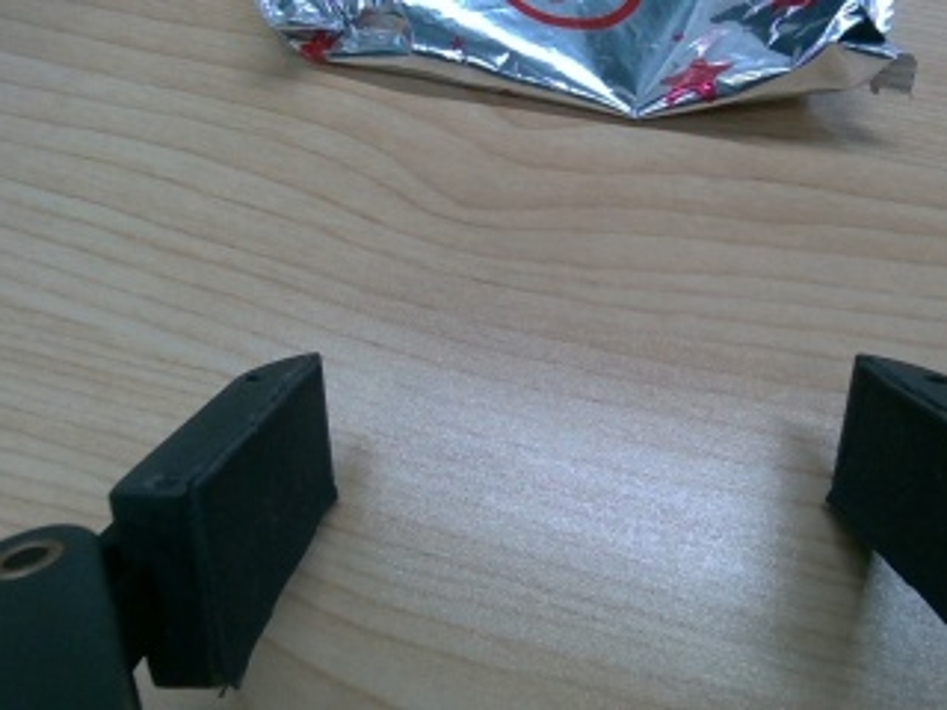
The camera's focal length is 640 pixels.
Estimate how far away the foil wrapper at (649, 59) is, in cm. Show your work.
True size ≈ 12.7 cm
Edges: (312, 59), (912, 59)
Apparent size = 912 - 312 = 600 px
Distance = focal length × true size / apparent size = 640 × 12.7 / 600 = 13.5 cm
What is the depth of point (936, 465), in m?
0.07
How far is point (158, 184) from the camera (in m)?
0.13
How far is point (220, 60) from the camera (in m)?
0.15
